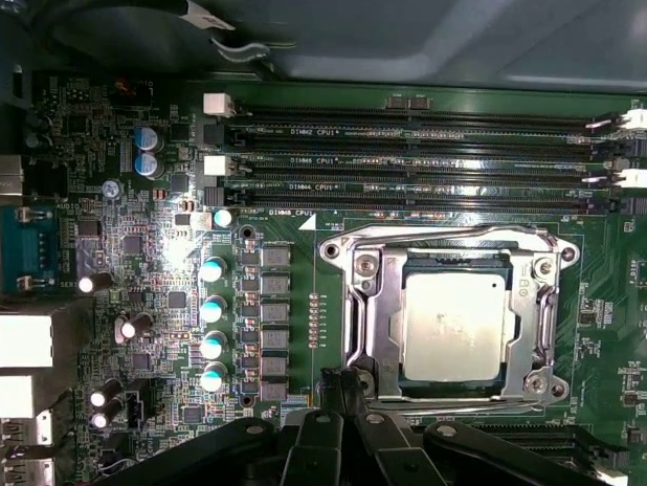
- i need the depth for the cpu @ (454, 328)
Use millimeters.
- approximately 160 millimeters
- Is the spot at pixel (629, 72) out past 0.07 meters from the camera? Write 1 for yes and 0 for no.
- 1
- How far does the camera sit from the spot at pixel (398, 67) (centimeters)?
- approximately 15.2 centimeters
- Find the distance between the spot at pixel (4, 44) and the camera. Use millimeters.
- approximately 106 millimeters
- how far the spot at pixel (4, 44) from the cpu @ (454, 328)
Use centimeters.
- approximately 16.7 centimeters
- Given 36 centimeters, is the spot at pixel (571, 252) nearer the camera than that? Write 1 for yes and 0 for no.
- 1
